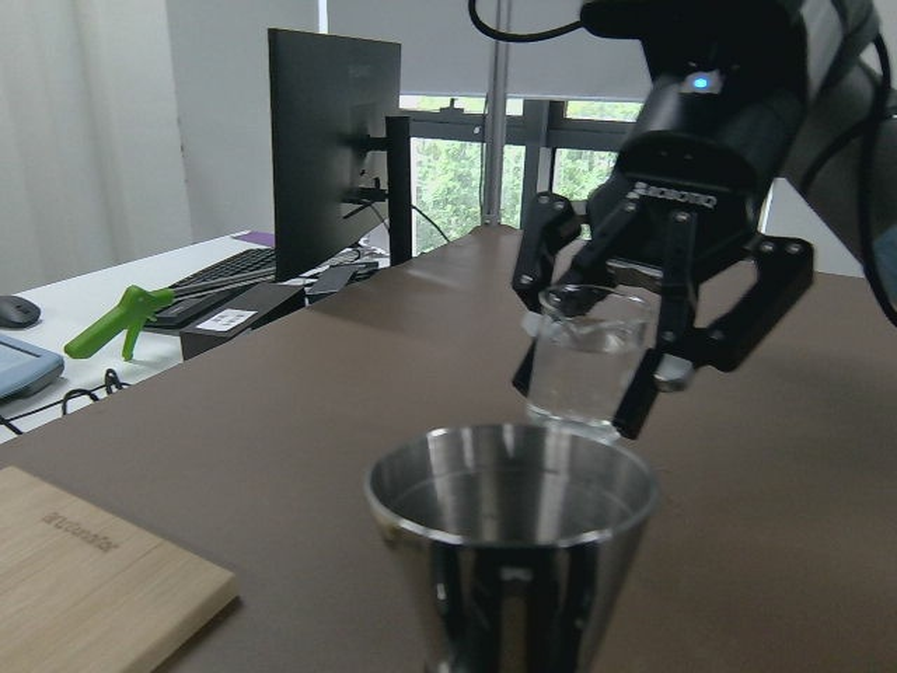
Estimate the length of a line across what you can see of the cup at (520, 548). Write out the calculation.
Physical size ≈ 6.8 cm
Edge pixels: (388, 548), (635, 548)
Size in the image = 635 - 388 = 247 px
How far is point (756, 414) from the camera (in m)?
0.64
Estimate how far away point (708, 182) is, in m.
0.29
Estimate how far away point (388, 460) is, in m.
0.22
